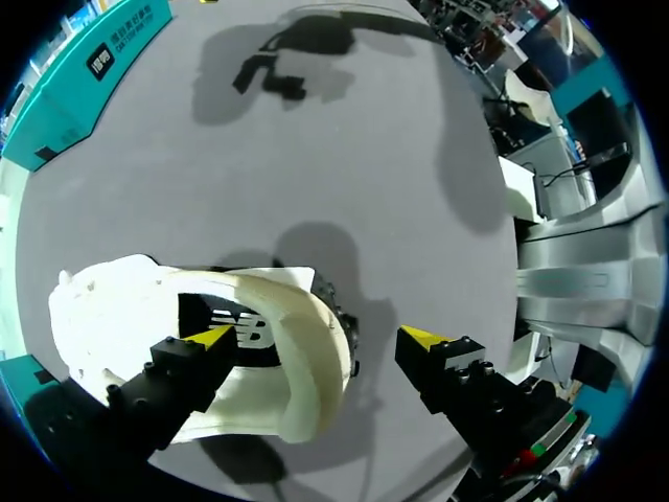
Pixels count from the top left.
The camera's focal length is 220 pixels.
Is it the case that point (389, 91) lies farther from the camera than point (245, 228)? Answer: yep
Any idea how far point (347, 439) is from point (267, 110) (cm)? No need to be exact. Answer: 35
Verify: point (262, 233) has smaller depth from the camera than point (470, 192). Answer: yep
What's the depth to point (347, 439) (cm)? No need to be exact. Answer: 17
